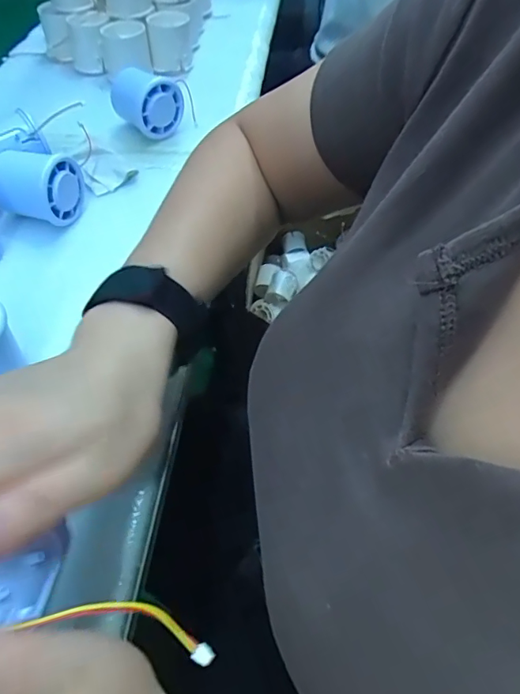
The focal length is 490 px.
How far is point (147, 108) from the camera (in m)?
0.47
